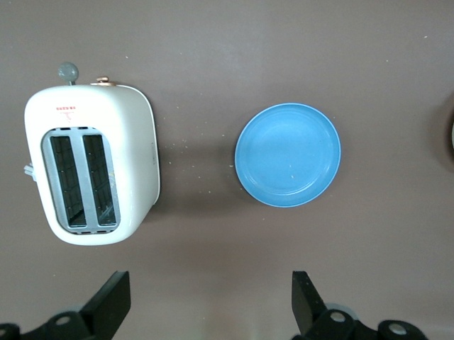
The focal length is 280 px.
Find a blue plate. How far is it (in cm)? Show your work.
Position in the image: (288, 154)
Endpoints: (234, 155), (340, 155)
Size in the image = 340 - 234 = 106 px
True size ≈ 20.0 cm
Depth = focal length × true size / size in the image = 280 × 20.0 / 106 = 52.8 cm
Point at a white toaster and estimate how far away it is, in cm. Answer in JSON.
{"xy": [92, 166], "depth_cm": 37.5}
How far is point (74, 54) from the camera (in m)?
0.47
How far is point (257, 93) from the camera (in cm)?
49.9
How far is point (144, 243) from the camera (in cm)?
57.2
